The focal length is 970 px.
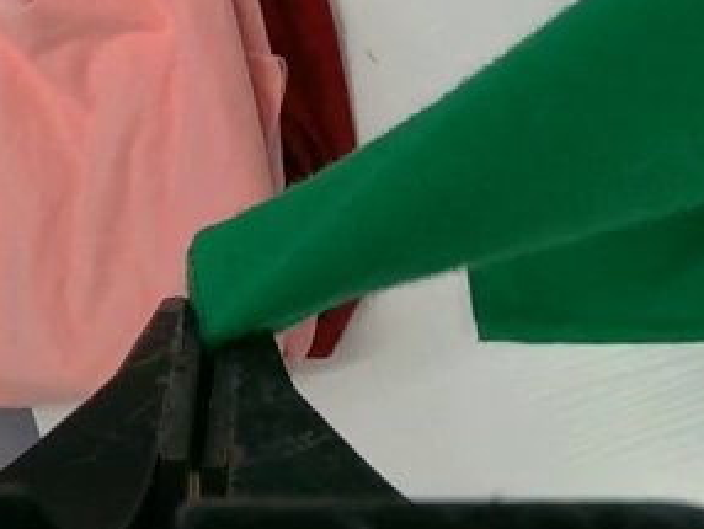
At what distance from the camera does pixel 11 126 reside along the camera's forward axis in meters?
0.469

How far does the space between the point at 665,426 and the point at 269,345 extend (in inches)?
12.06

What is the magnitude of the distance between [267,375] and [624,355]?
1.020 feet

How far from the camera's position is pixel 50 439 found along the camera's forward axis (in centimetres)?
8.9

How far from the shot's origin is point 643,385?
0.394 metres

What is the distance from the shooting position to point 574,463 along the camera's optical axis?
41.0cm

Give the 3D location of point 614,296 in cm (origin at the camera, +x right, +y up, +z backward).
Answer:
(8.9, -1.0, -33.9)

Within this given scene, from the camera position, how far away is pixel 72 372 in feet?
1.510

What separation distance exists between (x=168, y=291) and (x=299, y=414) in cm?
34.2

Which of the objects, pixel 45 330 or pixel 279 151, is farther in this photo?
pixel 45 330

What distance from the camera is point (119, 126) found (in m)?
0.438

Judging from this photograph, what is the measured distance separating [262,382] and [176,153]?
32.9 cm

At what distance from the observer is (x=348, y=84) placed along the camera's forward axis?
43.8 cm

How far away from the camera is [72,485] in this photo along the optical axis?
0.077m

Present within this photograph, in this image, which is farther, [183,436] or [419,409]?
[419,409]

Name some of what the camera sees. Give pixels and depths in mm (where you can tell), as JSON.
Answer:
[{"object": "green t-shirt", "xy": [697, 92]}, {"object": "salmon-pink t-shirt", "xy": [70, 143], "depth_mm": 462}]

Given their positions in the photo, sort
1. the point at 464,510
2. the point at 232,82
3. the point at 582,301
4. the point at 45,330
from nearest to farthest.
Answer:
the point at 464,510, the point at 582,301, the point at 232,82, the point at 45,330

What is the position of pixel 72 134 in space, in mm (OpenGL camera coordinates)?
(-138, 64, -461)
